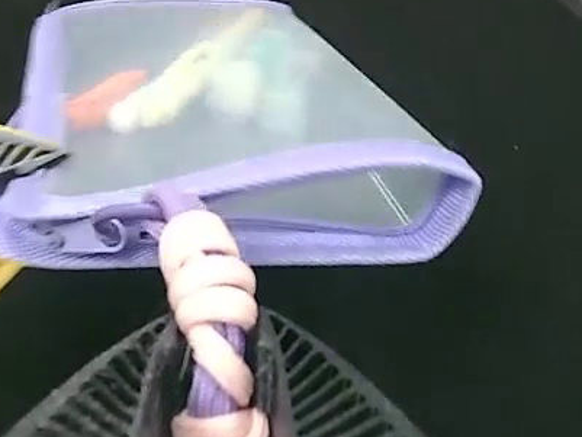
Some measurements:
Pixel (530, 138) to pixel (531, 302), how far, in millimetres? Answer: Roughly 101 millimetres.
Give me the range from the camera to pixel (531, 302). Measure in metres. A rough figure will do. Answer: Maybe 0.35 metres.
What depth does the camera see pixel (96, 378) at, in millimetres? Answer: I'd estimate 107 millimetres.
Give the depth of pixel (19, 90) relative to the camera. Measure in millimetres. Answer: Pixel (19, 90) sits about 334 millimetres away.
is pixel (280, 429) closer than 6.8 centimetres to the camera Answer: no
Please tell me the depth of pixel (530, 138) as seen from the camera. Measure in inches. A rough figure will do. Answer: About 15 inches from the camera.
